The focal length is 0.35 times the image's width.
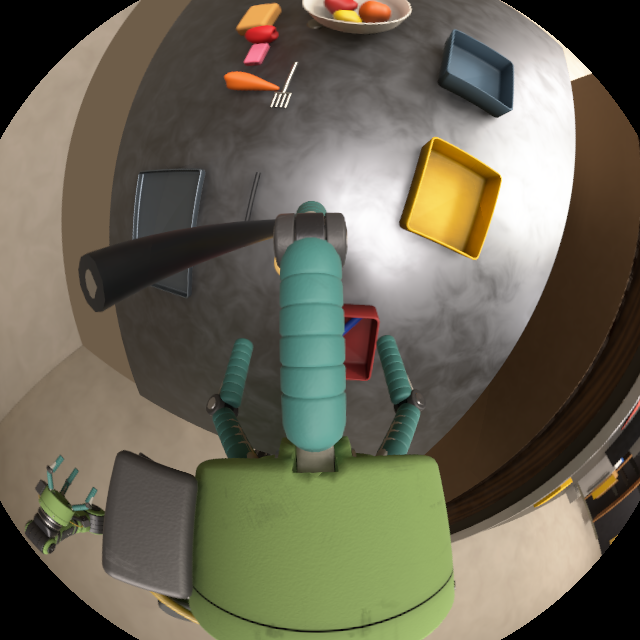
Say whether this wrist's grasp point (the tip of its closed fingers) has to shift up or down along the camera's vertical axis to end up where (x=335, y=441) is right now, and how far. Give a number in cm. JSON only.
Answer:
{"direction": "down", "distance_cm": 3.1}

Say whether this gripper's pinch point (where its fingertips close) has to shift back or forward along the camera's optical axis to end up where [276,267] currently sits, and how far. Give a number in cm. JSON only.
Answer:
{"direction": "forward", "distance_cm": 15.8}

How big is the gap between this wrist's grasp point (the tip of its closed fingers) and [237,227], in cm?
6.4

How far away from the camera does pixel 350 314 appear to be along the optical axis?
0.948ft

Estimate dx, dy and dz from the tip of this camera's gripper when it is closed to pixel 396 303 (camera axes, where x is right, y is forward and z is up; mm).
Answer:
(118, 185, 19)

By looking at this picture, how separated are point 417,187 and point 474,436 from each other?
39.04 inches

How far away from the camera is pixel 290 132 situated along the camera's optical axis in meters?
0.224

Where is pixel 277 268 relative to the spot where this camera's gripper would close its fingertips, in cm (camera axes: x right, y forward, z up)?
(-5.4, 15.9, 6.4)

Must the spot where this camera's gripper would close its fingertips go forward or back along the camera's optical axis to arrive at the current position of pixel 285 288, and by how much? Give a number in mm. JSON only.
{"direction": "back", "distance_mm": 89}

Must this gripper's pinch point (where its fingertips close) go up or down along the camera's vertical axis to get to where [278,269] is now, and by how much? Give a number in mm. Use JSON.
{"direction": "up", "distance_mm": 63}

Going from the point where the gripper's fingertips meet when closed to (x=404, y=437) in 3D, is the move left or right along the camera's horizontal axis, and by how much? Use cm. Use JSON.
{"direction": "right", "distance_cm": 4.4}

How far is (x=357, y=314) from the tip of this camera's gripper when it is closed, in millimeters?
165

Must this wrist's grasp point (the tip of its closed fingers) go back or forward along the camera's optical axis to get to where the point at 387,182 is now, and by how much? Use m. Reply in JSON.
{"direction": "forward", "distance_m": 0.111}

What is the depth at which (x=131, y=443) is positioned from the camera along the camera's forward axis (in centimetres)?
136.3

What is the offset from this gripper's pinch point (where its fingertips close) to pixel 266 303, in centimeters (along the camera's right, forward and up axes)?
(-8.1, 21.0, 2.0)

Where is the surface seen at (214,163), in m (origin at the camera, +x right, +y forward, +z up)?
(-0.159, 0.249, 0.236)

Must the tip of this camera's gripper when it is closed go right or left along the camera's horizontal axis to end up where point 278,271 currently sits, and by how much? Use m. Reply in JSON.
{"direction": "left", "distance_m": 0.053}

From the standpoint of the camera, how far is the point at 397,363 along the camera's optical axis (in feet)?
0.426

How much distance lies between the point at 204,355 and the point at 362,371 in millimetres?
313
